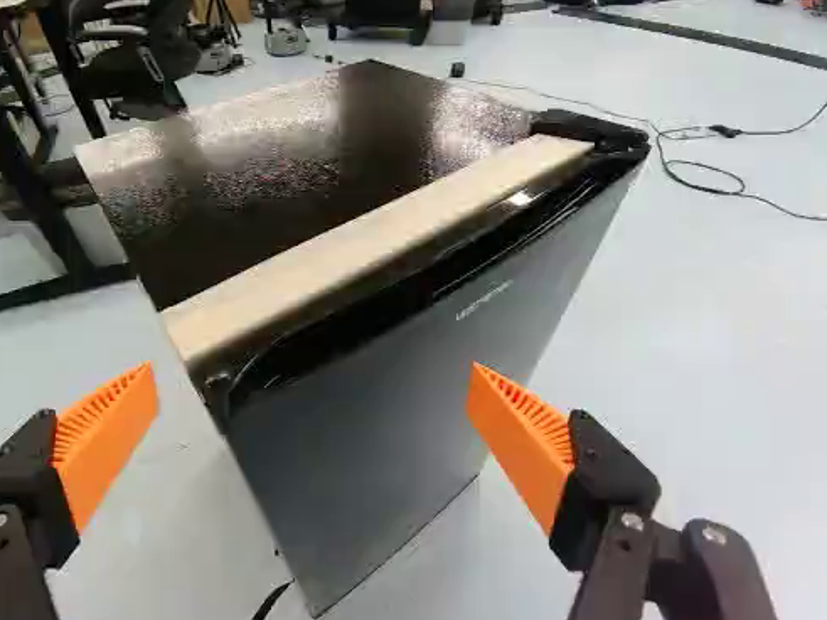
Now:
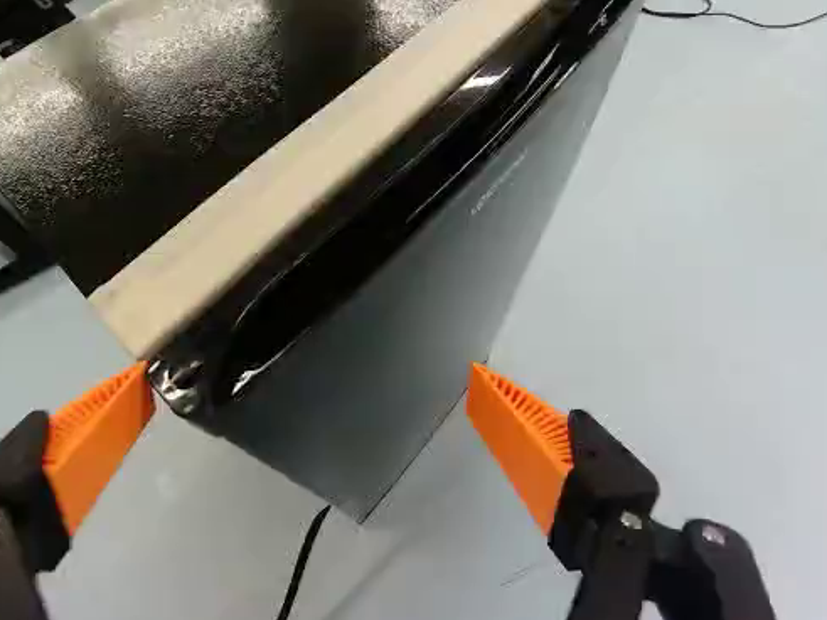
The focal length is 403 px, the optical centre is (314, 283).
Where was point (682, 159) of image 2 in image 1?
[700, 322]
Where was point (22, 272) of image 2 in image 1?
[70, 287]
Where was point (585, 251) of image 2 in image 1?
[592, 389]
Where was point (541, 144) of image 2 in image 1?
[526, 278]
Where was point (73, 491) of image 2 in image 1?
moved
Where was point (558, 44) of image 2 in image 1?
[545, 208]
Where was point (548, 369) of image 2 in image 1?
hidden
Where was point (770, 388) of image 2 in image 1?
[764, 572]
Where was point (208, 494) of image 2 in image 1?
[171, 544]
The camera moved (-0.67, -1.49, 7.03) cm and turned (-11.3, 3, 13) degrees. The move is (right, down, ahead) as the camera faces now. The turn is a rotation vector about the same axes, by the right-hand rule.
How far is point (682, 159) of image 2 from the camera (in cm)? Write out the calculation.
Match in image 1: (700, 322)
Lens distortion: small
With the camera's turn undone = (700, 322) rotated by (11.3, -3, -13) degrees = (659, 159)
Shift in x = 659 - 682 = -23 px
Pixels from centre = 659 - 314 = 345 px
Depth = (focal length * move right - pixels from centre * move ahead) / shift = (403 * (-0.67) - 345 * 7.03) / (-23) = (-270.01 - 2425.35) / (-23) = -2695.36 / (-23) = 117.2 cm
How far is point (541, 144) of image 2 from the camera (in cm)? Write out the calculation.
Match in image 1: (526, 278)
Lens distortion: small
With the camera's turn undone = (526, 278) rotated by (11.3, -3, -13) degrees = (491, 153)
Shift in x = 491 - 541 = -50 px
Pixels from centre = 491 - 314 = 177 px
Depth = (focal length * move right - pixels from centre * move ahead) / shift = (403 * (-0.67) - 177 * 7.03) / (-50) = (-270.01 - 1244.31) / (-50) = -1514.32 / (-50) = 30.3 cm
